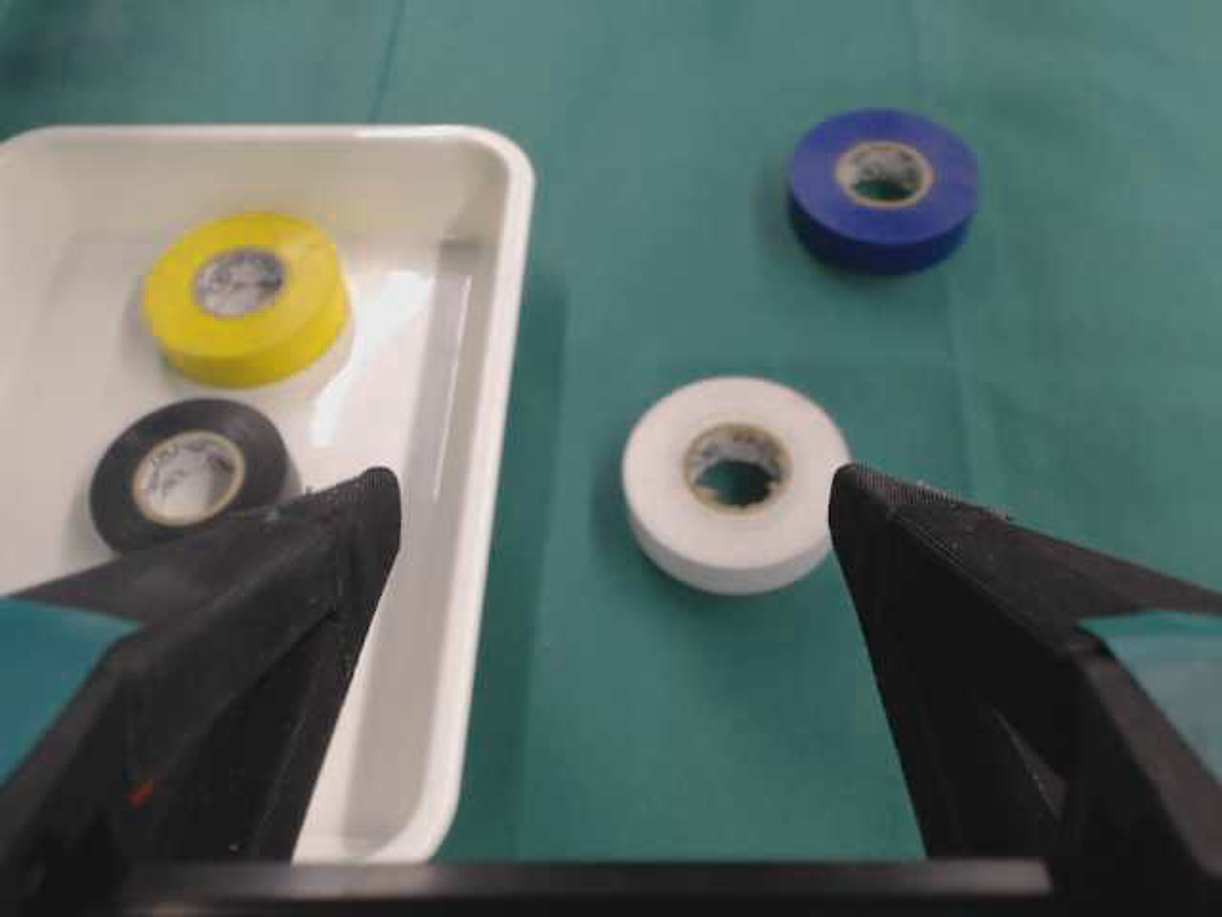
how far away is the blue roll near (x=884, y=182) from the camera in this shot
[metres] -> Around 0.498m.
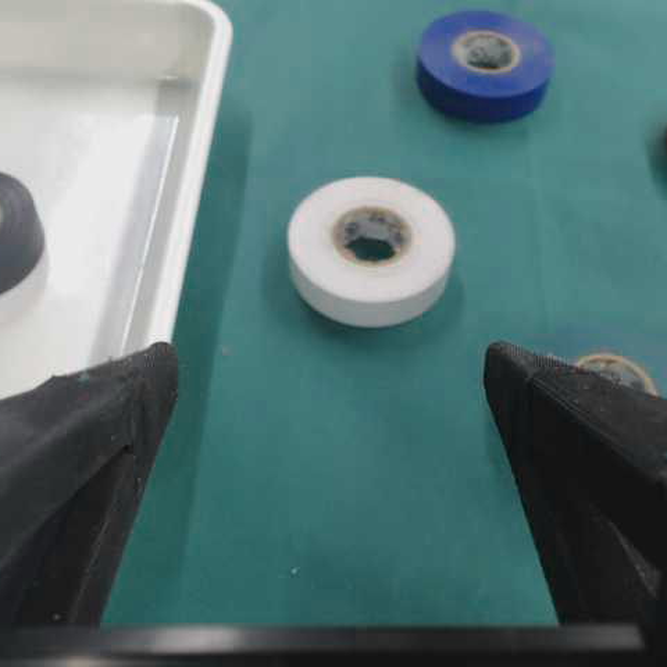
how far away is the green cloth near (x=331, y=487) from the camera in this shot
[metres] -> Around 0.350m.
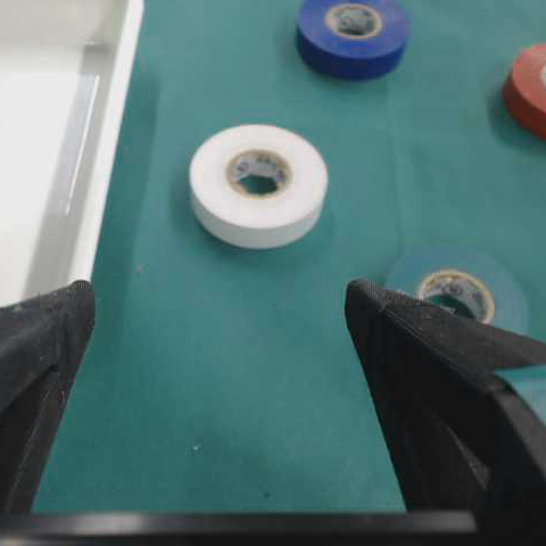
how far away is the blue roll near (x=349, y=40) from the camera in this shot
[metres] -> Around 0.468m.
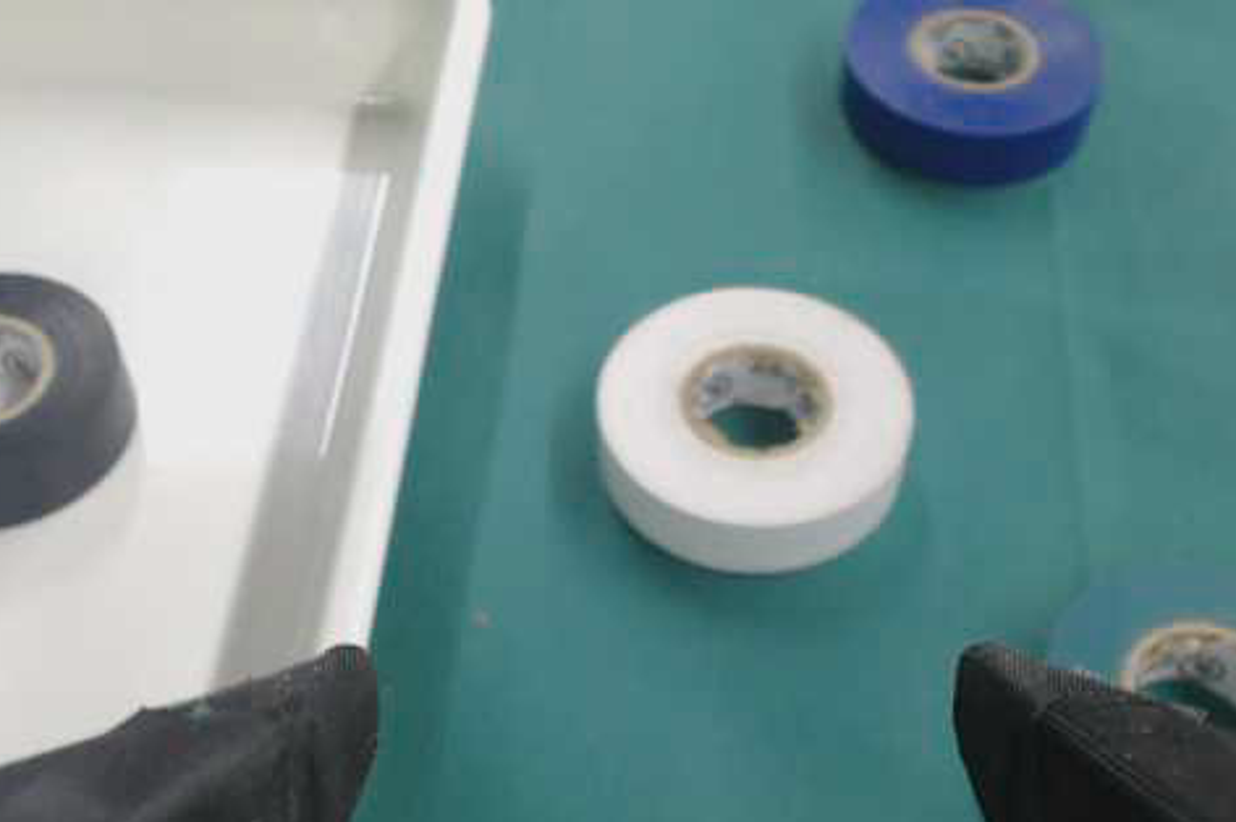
how far away is the white roll near (x=789, y=496) from the camera in this shot
[metres] -> Around 0.384m.
